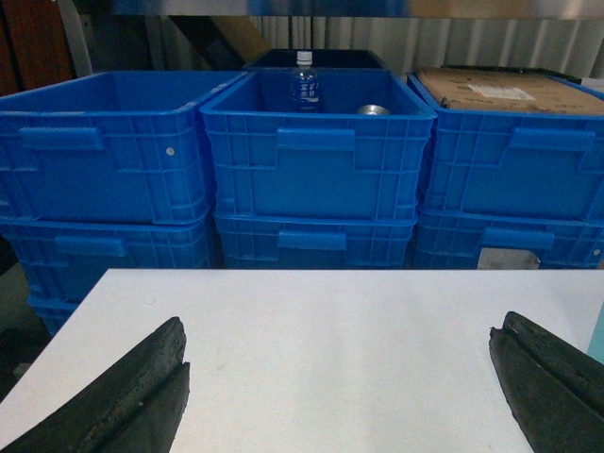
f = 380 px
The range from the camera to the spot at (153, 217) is 53.3 centimetres.
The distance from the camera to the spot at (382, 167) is 52.3 centimetres.
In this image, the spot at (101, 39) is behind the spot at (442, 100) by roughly 30.5 centimetres.
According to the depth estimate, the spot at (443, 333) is 44.5 centimetres from the camera.
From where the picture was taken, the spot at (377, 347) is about 42.5 centimetres away.
